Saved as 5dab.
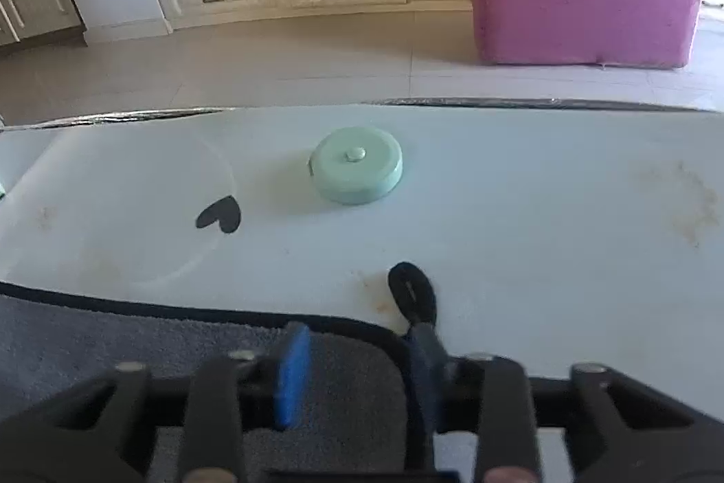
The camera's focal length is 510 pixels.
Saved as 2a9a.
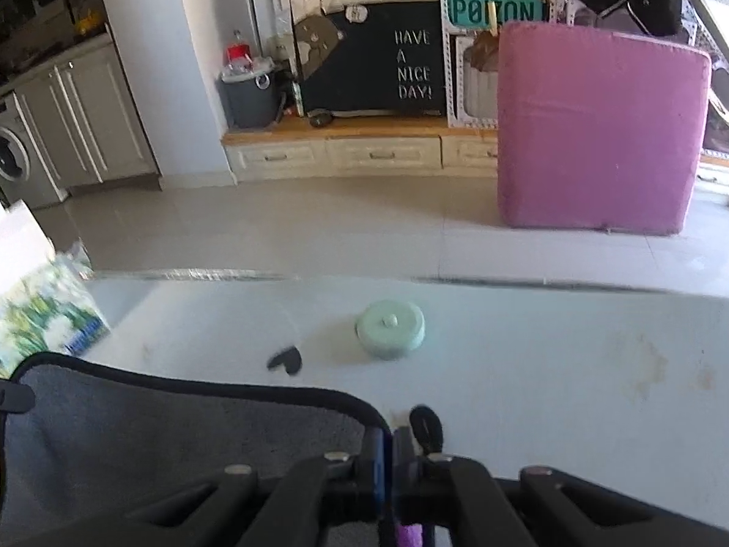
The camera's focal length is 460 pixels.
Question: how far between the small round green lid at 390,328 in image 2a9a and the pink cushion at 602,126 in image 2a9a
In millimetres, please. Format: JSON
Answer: {"answer_mm": 1368}

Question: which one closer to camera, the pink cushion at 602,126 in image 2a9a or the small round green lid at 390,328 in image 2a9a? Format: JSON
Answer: {"answer": "small round green lid"}

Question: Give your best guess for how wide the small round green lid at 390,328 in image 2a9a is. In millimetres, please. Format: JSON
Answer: {"answer_mm": 53}

